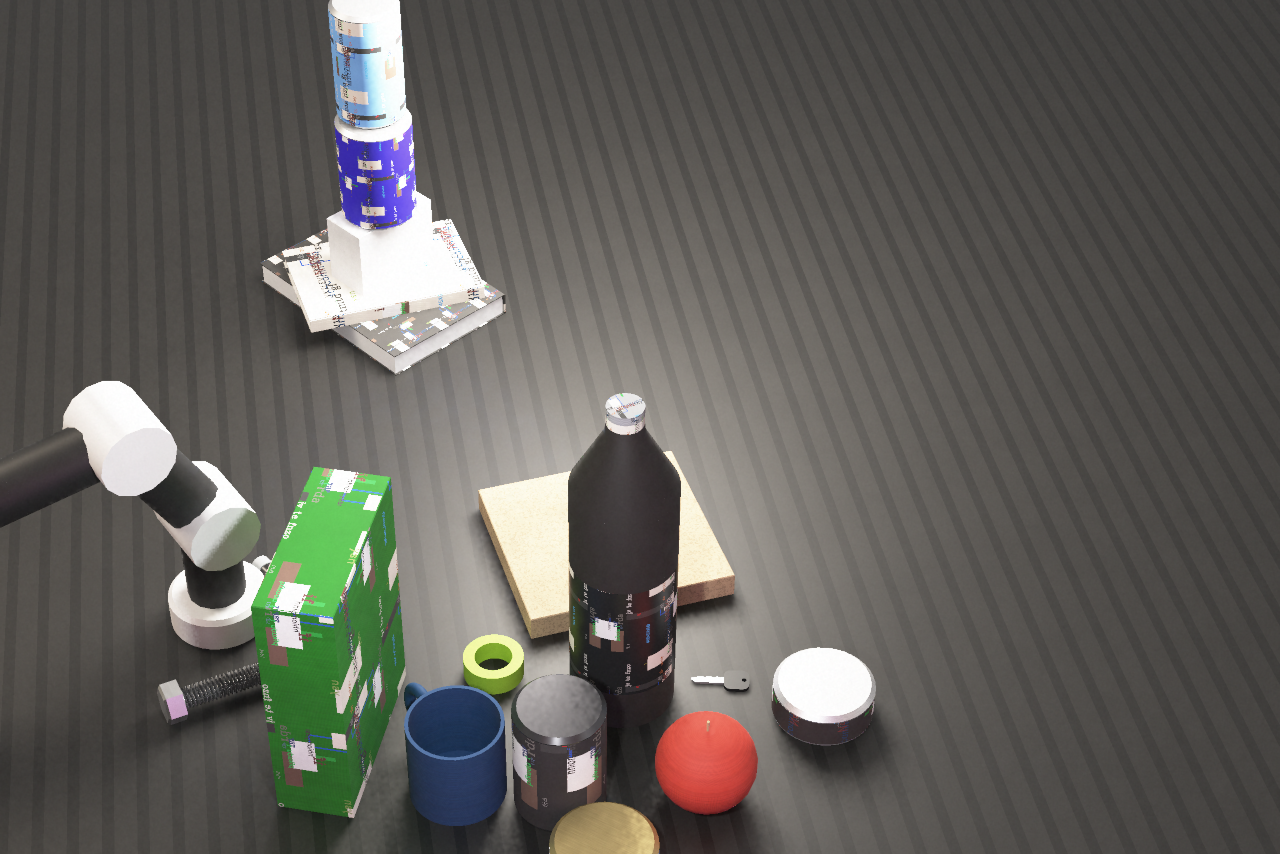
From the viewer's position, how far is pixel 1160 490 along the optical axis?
83.11 inches

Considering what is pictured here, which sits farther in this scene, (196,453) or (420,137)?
(420,137)

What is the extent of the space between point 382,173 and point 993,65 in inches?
33.72

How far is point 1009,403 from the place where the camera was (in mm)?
2204

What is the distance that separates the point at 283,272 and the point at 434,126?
0.339 m

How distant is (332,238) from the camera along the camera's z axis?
7.361ft

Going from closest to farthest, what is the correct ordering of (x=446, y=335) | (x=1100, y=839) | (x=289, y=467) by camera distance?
(x=1100, y=839)
(x=289, y=467)
(x=446, y=335)

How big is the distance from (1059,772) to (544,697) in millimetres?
432

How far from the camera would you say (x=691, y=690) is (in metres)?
1.910

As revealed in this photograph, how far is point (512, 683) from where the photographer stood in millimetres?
1904

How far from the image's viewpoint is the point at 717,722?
1.784 metres

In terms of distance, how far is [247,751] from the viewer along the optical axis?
6.076ft

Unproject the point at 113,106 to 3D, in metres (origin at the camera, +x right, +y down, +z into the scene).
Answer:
(-0.600, -0.365, 2.585)

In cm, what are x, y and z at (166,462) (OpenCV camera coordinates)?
(-37.2, 2.8, 178.3)

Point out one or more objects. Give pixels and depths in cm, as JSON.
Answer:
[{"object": "can", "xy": [823, 696], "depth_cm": 186.0}, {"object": "bolt", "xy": [204, 691], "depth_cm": 187.3}]

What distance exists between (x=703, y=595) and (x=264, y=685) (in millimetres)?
437

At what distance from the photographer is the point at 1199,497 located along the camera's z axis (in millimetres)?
2104

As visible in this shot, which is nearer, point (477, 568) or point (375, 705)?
point (375, 705)
